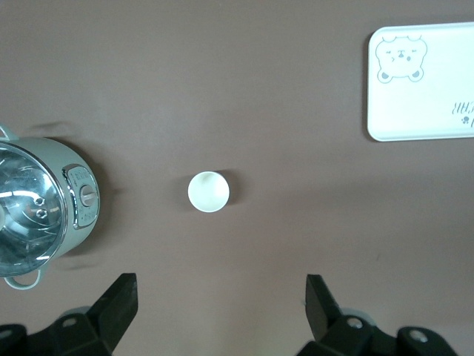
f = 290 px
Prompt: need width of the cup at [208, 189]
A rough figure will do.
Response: Approx. 8 cm

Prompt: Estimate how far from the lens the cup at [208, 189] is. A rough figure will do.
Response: Approx. 54 cm

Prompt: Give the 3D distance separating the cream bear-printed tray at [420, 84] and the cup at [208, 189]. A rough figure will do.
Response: Approx. 48 cm

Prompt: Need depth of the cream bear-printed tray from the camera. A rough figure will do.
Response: Approx. 58 cm

